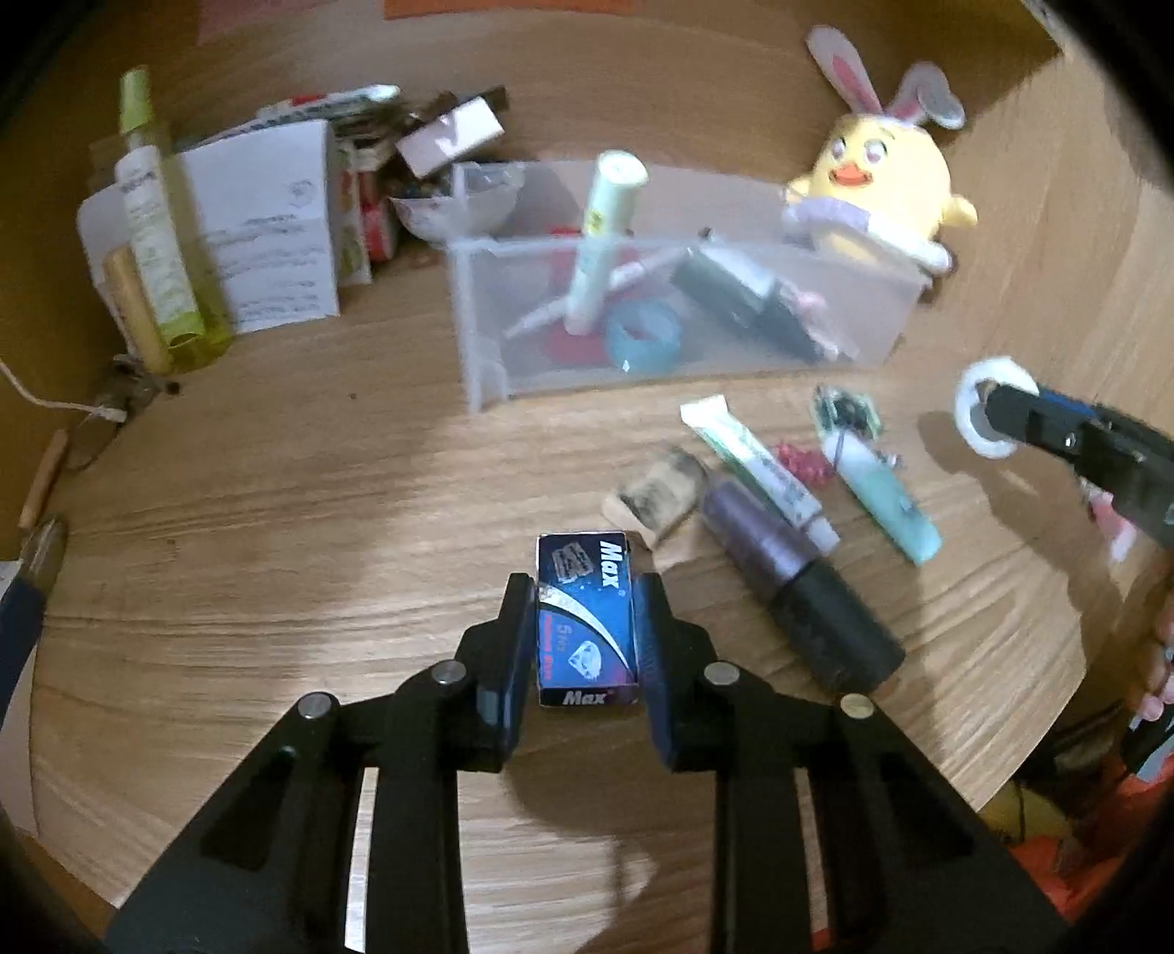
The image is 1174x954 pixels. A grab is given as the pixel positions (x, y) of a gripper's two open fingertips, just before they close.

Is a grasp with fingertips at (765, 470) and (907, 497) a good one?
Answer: No

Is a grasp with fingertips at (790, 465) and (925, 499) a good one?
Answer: Yes

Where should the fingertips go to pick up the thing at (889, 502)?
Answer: [[798, 476], [906, 471]]

